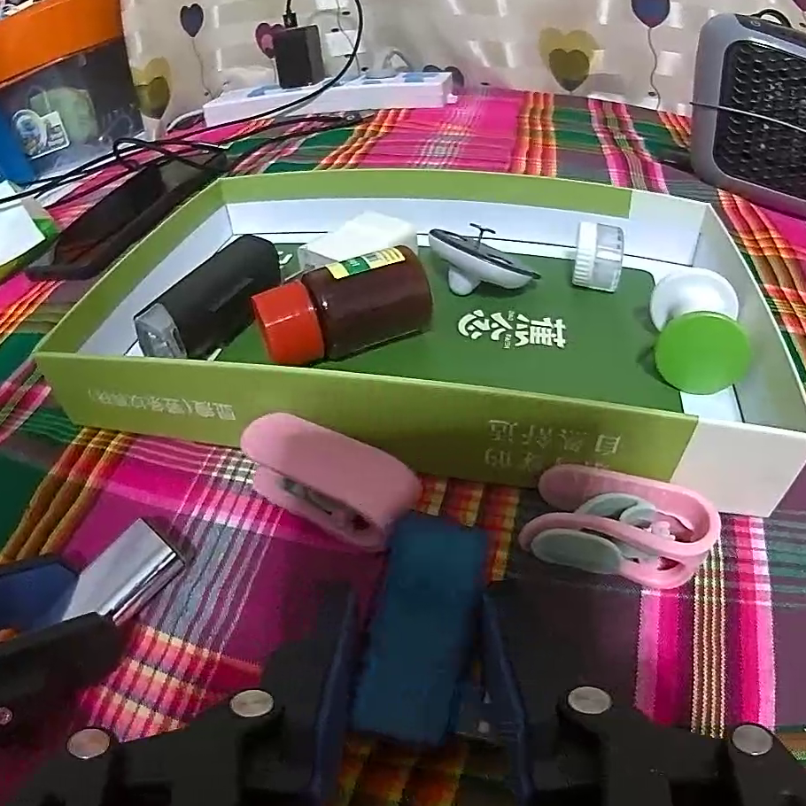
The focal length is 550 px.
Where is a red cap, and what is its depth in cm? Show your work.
Location: (290, 329)
Opposite edges: (261, 334), (316, 316)
Span in pixels = √((316 - 261)² + (334 - 316)²) = 58 px
Physical span ≈ 1.8 cm
Depth = focal length × physical span / span in pixels = 550 × 1.8 / 58 = 17.1 cm
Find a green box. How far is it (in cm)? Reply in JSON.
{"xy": [738, 445], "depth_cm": 11.6}
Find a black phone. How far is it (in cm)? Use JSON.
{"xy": [94, 241], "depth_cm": 27.0}
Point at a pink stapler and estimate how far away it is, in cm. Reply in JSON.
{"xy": [315, 472], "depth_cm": 13.1}
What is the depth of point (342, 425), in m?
0.14
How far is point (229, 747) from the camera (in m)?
0.07
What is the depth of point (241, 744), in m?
0.07
